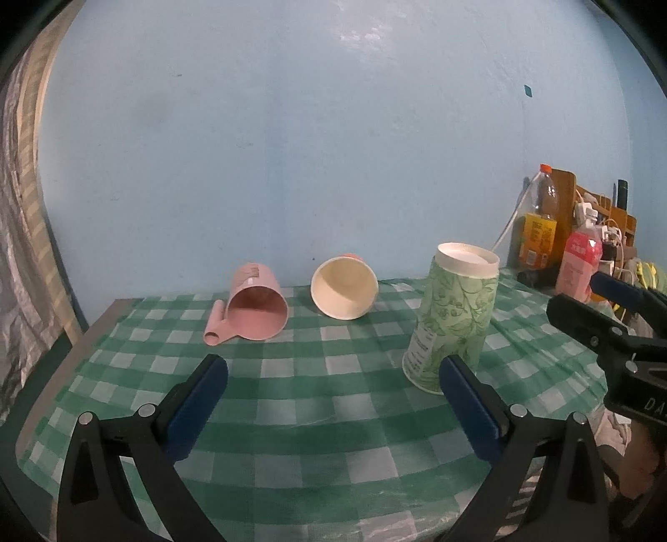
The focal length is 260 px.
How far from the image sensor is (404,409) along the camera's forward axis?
0.205 m

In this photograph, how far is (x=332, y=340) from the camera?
30.3 cm

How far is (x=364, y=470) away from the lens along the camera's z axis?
0.151 metres

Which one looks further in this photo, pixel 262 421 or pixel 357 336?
pixel 357 336

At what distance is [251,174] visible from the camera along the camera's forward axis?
35.7 cm

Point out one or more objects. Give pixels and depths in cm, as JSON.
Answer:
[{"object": "cream paper cup", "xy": [344, 288], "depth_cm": 37.8}, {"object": "pink handled cup", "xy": [254, 304], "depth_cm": 35.9}, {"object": "green-and-white checked table", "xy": [317, 417], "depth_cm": 20.0}]

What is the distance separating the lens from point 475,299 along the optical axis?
0.182m

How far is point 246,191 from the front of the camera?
366 mm

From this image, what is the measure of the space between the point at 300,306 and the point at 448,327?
0.768 ft

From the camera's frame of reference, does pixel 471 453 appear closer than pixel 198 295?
Yes

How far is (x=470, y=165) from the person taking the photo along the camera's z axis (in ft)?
1.362

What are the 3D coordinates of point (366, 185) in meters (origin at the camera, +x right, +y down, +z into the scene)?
(0.058, -0.156, 0.399)

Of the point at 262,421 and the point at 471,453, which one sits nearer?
the point at 471,453

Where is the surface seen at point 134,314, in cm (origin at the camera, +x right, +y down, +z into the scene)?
(-32.8, 5.7, 33.1)

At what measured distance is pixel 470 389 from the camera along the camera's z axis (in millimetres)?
78

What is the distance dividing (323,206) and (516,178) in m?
0.460

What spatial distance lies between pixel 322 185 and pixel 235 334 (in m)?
0.258

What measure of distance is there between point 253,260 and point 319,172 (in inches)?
7.08
